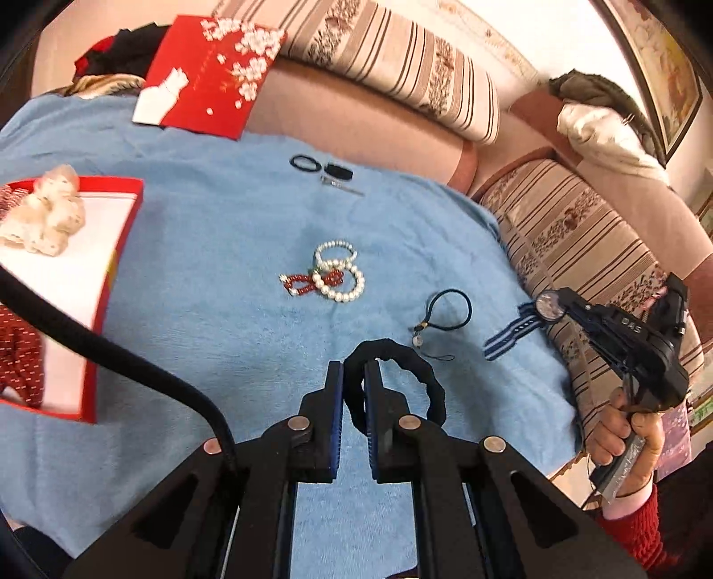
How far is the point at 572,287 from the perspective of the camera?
1.519ft

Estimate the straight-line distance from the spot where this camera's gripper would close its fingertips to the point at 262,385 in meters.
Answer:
0.114

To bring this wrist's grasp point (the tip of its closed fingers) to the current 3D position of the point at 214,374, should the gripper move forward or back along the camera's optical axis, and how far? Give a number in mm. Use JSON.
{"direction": "forward", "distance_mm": 62}

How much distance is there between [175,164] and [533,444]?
64.2 cm

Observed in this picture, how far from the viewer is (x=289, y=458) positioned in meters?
0.067

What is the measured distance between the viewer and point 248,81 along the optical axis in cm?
33.7

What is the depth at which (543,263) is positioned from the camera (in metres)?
0.545

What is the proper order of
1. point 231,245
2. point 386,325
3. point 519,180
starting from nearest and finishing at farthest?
point 231,245
point 386,325
point 519,180

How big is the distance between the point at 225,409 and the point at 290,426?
136mm

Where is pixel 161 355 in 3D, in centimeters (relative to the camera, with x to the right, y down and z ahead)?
(-15.5, 4.6, 17.7)

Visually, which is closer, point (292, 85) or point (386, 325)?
point (386, 325)

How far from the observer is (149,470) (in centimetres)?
12.1

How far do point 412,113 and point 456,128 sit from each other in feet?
0.367

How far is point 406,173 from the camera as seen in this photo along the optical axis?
627 millimetres

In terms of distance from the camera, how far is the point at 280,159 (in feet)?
1.375

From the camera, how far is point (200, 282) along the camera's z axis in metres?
0.231

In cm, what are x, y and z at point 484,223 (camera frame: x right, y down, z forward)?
(34.6, -20.1, 65.6)

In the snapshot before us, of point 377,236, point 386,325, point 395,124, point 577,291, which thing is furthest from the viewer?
point 395,124

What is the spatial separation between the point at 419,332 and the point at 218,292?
23.5cm

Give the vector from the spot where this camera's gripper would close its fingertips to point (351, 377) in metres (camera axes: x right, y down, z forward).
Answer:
(-0.001, 0.000, -0.014)

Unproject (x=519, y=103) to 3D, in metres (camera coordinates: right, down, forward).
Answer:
(0.598, -0.704, 0.666)

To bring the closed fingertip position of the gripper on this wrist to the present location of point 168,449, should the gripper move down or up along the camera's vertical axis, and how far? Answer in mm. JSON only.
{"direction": "down", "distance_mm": 73}

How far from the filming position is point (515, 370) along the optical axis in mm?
367

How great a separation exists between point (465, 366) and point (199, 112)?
59.0 centimetres

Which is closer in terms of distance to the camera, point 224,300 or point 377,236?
point 224,300

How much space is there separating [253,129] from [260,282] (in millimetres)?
421

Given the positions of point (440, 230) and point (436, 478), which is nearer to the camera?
point (436, 478)
